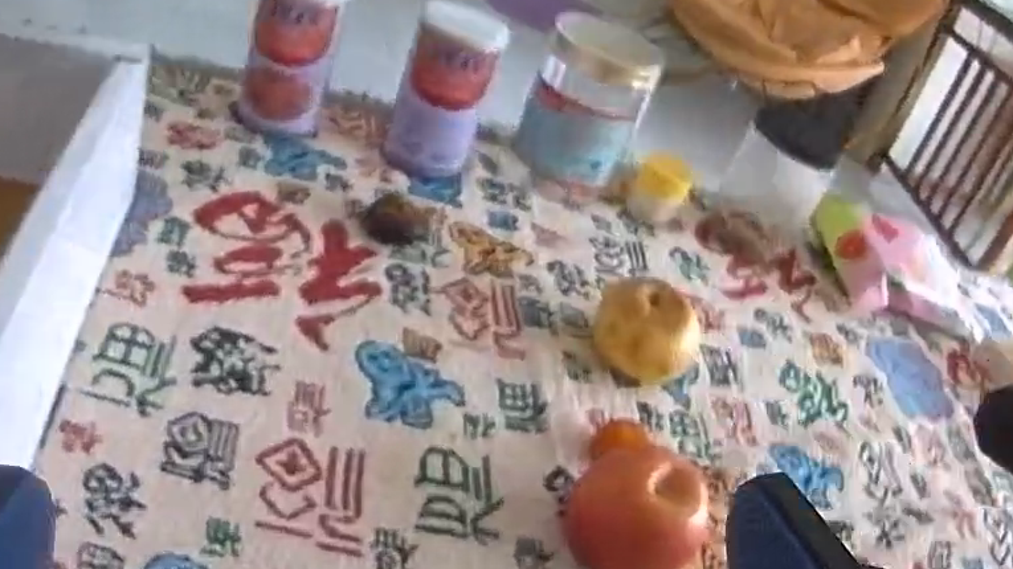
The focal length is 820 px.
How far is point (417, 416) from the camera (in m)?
0.418
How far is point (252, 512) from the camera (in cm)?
34.5
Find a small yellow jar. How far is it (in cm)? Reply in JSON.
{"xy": [662, 183], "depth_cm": 62.3}
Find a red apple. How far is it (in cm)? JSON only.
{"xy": [637, 519], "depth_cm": 33.8}
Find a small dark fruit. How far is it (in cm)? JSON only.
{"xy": [396, 218], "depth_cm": 52.2}
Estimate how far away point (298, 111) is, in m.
0.589
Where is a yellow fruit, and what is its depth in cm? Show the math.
Location: (644, 328)
Opposite edges: (589, 331), (701, 331)
Apparent span = 701 - 589 = 112 px
Real span: about 6.8 cm
Depth = focal length * real span / apparent span = 820 * 6.8 / 112 = 49.8 cm
